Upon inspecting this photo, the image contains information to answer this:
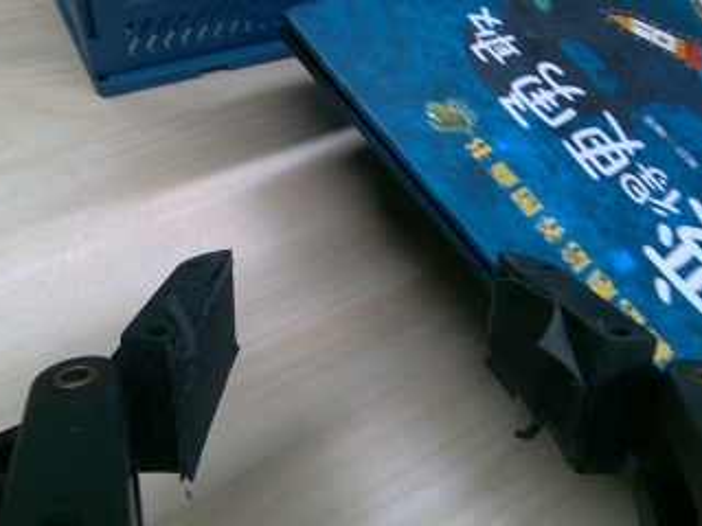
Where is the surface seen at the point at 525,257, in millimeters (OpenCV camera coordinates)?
(34, -1, 95)

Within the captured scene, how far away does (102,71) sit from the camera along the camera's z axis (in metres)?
0.163

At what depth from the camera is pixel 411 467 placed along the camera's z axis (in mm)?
142

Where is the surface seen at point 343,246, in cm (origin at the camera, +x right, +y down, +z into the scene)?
(-0.3, -0.6, 16.9)

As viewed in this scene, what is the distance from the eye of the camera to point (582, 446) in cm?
7.6

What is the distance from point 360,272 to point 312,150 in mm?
54

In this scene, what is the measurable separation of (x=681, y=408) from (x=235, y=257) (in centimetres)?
12.5

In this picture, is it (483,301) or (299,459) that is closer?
(299,459)

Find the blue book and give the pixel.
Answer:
[608,143]

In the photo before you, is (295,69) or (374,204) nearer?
(374,204)

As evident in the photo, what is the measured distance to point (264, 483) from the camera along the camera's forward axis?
0.423 feet

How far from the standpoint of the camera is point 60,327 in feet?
0.430

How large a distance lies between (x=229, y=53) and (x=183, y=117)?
1.35 inches

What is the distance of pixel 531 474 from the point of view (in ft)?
0.496

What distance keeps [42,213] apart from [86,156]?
0.025 m

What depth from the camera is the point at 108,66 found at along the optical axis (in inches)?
6.42

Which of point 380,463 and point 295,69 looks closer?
point 380,463

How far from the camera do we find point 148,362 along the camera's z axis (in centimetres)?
6.7
